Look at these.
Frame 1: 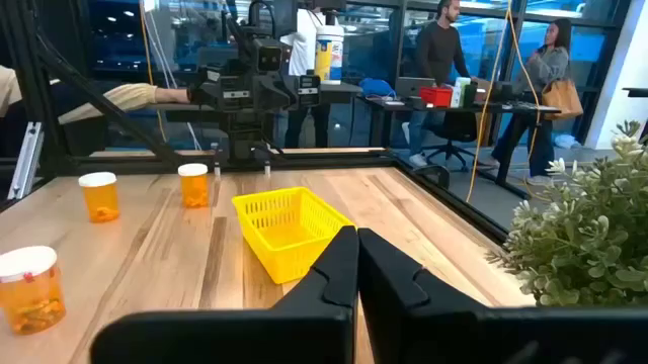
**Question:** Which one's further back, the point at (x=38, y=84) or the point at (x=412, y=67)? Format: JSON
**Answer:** {"estimate": "point at (x=412, y=67)"}

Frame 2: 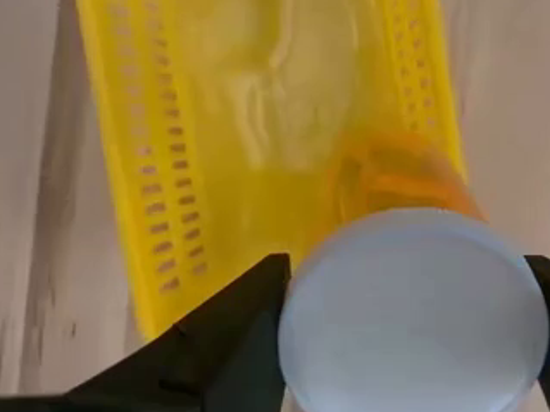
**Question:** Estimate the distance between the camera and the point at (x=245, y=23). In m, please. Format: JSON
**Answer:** {"estimate_m": 0.2}

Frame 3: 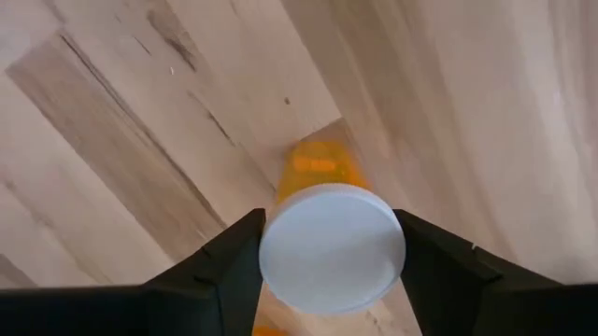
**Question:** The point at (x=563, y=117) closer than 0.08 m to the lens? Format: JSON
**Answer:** {"estimate": false}

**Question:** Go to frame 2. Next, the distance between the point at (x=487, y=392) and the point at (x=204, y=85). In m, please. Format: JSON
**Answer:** {"estimate_m": 0.2}

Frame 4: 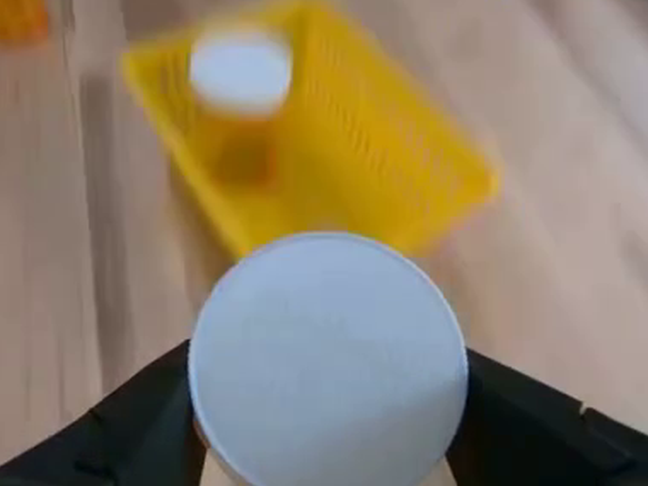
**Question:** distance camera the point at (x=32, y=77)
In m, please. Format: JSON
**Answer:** {"estimate_m": 0.3}

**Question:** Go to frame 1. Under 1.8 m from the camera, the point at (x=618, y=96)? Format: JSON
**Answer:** {"estimate": false}

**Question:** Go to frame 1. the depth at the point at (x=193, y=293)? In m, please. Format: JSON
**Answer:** {"estimate_m": 0.4}

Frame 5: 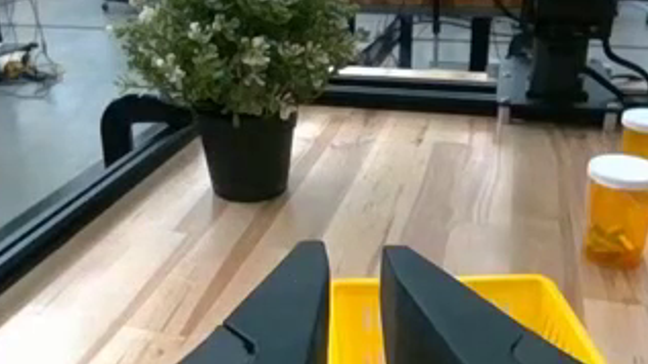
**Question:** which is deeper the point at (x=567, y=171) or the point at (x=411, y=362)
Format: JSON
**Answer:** {"estimate": "point at (x=567, y=171)"}

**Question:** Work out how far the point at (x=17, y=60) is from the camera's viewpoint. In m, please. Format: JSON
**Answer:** {"estimate_m": 3.7}

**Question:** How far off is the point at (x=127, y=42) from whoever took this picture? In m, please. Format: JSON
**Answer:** {"estimate_m": 0.5}

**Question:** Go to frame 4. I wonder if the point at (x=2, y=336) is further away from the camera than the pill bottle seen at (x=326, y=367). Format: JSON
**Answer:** {"estimate": true}

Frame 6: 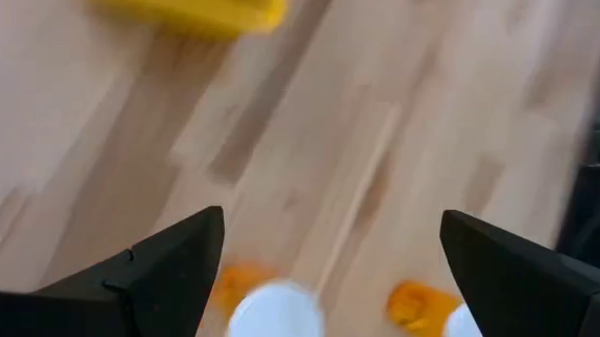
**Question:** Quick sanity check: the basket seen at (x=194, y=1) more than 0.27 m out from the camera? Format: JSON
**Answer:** {"estimate": false}

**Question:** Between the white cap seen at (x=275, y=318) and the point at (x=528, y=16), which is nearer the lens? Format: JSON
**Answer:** {"estimate": "white cap seen at (x=275, y=318)"}

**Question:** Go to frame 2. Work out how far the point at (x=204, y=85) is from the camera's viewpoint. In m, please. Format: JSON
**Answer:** {"estimate_m": 0.2}

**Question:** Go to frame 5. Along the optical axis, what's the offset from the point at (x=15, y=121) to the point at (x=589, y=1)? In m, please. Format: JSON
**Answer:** {"estimate_m": -2.6}

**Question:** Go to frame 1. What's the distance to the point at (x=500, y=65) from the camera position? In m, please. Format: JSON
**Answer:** {"estimate_m": 3.5}

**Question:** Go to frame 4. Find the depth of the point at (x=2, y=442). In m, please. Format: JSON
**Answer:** {"estimate_m": 0.2}

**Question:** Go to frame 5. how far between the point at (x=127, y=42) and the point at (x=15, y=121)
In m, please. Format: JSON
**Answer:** {"estimate_m": 3.1}

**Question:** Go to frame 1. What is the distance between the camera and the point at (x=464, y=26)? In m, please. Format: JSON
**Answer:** {"estimate_m": 3.4}

